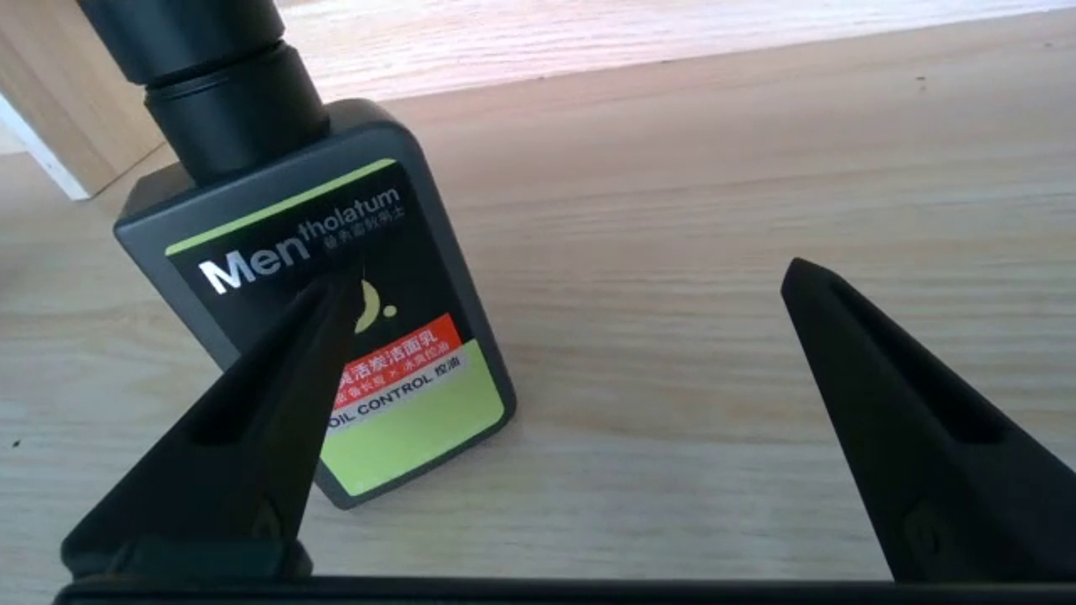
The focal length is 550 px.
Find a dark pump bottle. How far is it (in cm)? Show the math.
Position in the image: (296, 192)
Edge pixels: (172, 308), (401, 126)
Span in pixels = √((401 − 172)² + (308 − 126)²) = 293 px
Physical span ≈ 6.3 cm
Distance from the camera = focal length × physical span ÷ span in pixels = 550 × 6.3 ÷ 293 = 11.8 cm
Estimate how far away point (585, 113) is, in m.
0.322
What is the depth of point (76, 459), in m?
0.207
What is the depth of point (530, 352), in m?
0.200
